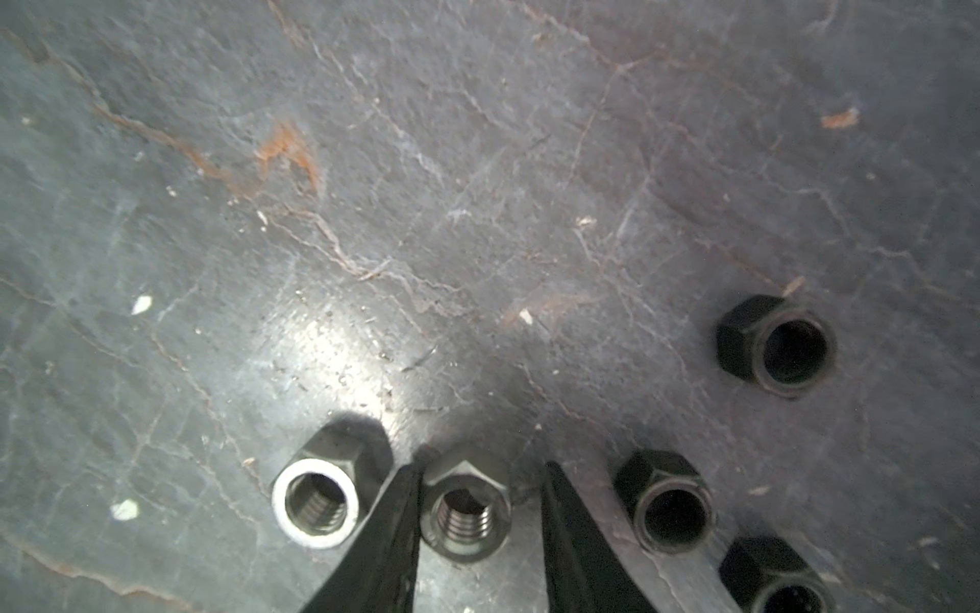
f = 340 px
Suppose the black hex nut at [658, 484] was the goal and the gripper had been traveling to the right as the camera sees it. Has it overshot or stopped short?
A) stopped short
B) overshot
A) stopped short
Suppose the black hex nut at [658, 484] gets nudged to the right in the picture; would it end up more centred?
A) no
B) yes
A) no
Moving the silver nut at [328, 465] away from the photo's centre by pushing: which side is the pusher on, left or right?
A) right
B) left
A) right
Would cropping away the right half of this picture keep the silver nut at [328, 465] in view?
A) yes
B) no
A) yes
